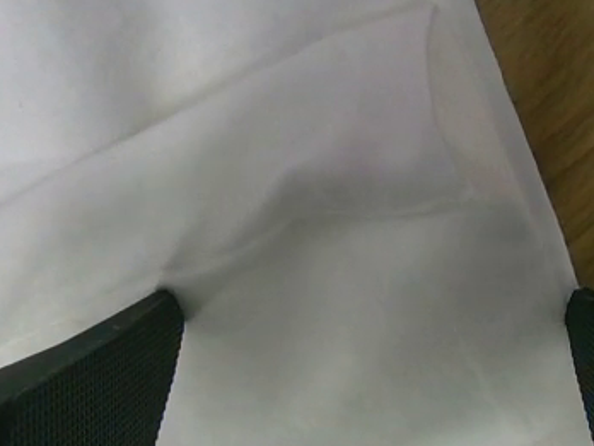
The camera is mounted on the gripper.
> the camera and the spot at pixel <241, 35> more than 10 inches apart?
no
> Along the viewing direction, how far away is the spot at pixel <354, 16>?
5.0 inches
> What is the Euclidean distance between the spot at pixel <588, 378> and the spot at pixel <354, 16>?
3.4 inches
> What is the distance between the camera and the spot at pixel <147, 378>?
5.4 inches
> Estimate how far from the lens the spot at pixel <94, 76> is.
5.6 inches
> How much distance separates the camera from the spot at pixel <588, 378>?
5.2 inches
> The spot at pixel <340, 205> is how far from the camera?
5.7 inches
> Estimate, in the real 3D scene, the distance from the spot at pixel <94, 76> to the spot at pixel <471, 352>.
4.0 inches
